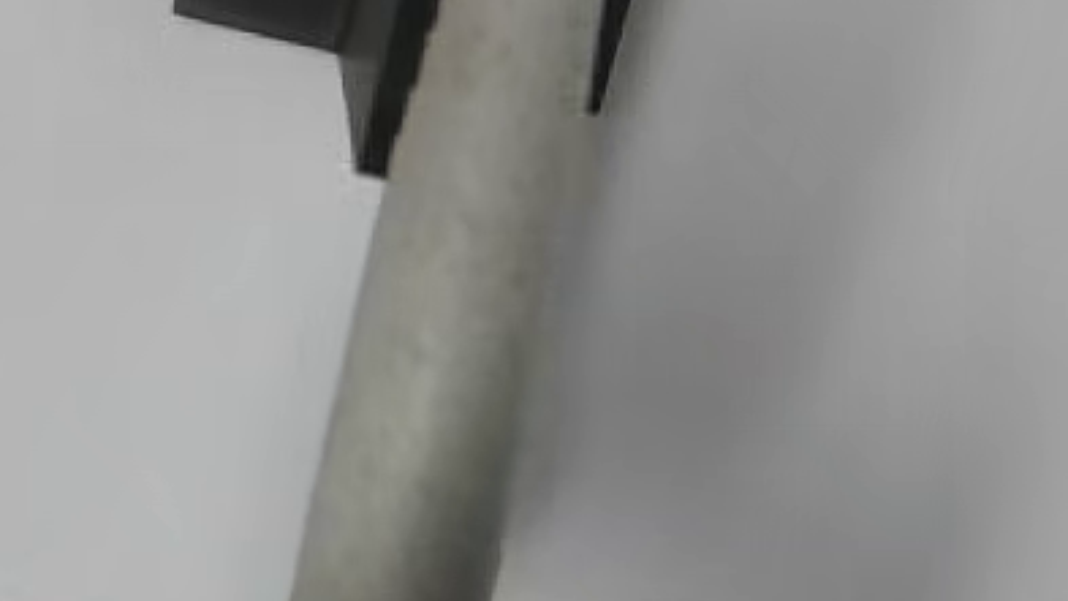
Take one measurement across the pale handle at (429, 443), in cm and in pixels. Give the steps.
Real size ≈ 1.6 cm
Endpoints: (330, 420), (512, 463)
Size in pixels = √((512 - 330)² + (463 - 420)²) = 187 px
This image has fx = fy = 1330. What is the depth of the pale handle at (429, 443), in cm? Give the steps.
Distance = focal length × real size / size in pixels = 1330 × 1.6 / 187 = 11.4 cm
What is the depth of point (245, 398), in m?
0.261
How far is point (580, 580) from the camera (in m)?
0.282
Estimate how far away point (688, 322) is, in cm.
26.0
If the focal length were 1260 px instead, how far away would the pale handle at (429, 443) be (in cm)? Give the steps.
Distance = focal length × real size / size in pixels = 1260 × 1.6 / 187 = 10.8 cm
